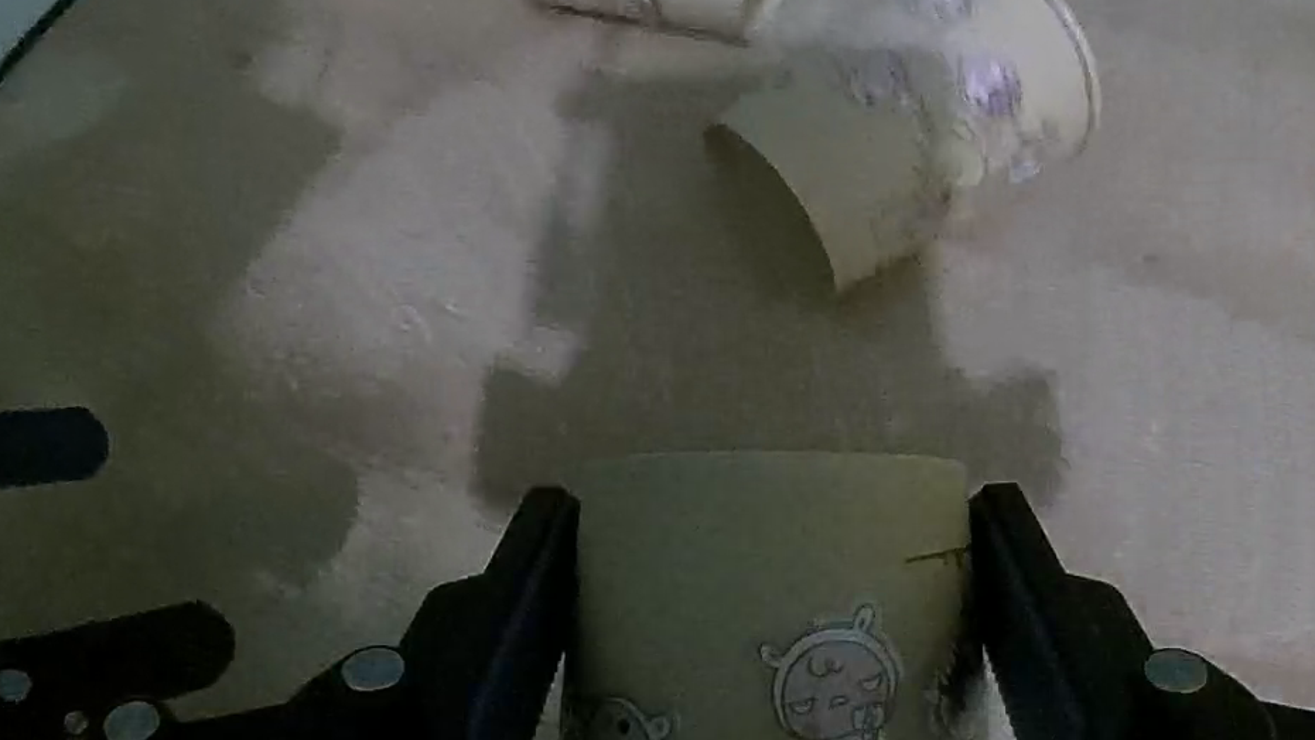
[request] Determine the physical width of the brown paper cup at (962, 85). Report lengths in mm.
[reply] 57 millimeters
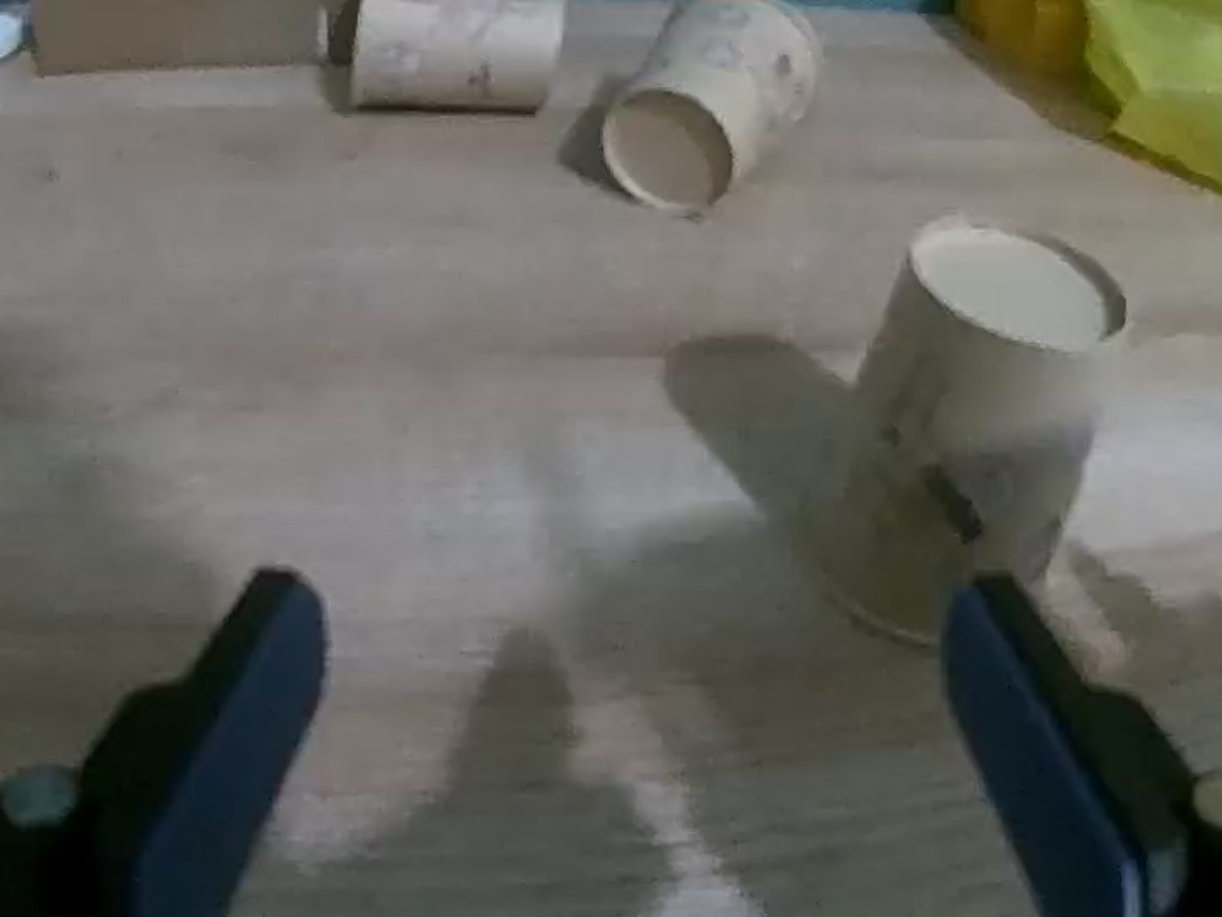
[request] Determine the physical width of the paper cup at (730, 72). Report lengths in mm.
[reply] 55 millimeters
